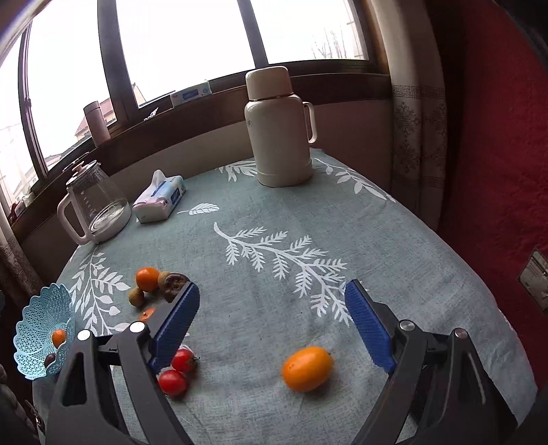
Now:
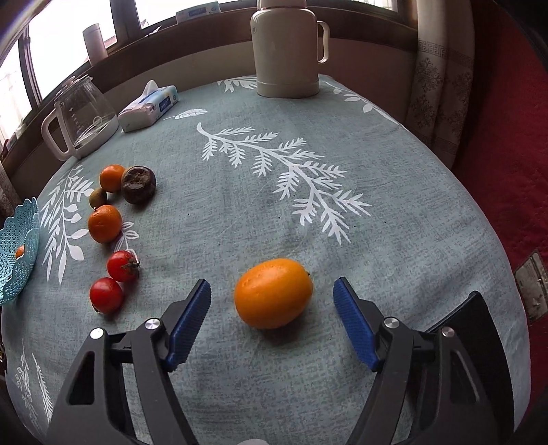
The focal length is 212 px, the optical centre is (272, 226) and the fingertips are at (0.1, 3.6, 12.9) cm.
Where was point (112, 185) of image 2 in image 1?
[149, 286]
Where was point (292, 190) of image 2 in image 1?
[308, 289]
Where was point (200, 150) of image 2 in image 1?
[223, 253]
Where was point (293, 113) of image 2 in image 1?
[295, 207]
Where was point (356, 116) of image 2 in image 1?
[349, 200]
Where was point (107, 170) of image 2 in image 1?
[142, 273]
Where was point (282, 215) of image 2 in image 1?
[303, 311]
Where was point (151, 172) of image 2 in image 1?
[186, 278]
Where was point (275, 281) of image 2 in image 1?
[309, 362]
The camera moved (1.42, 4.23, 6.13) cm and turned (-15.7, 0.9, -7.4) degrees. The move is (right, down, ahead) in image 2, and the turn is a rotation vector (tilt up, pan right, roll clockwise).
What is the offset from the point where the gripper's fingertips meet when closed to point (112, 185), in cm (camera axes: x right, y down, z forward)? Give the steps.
Match in image 1: (149, 286)
Lens distortion: too large to triangulate
Depth by eye ~ 20.5 cm
Right of the camera ~ -19.9 cm
Down from the camera ~ -5.1 cm
Offset = (right, down, depth) - fingertips = (-19.9, -5.1, 20.5) - (0.1, 3.6, 12.9) = (-20.0, -8.7, 7.6) cm
Between the fingers? no
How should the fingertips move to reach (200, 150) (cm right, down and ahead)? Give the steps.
Match in image 1: (223, 253)
Lens distortion: too large to triangulate
Depth by eye ~ 24.4 cm
Right of the camera ~ -9.0 cm
Down from the camera ~ -9.6 cm
Offset = (right, down, depth) - fingertips = (-9.0, -9.6, 24.4) - (0.1, 3.6, 12.9) = (-9.1, -13.2, 11.5) cm
Between the fingers? no
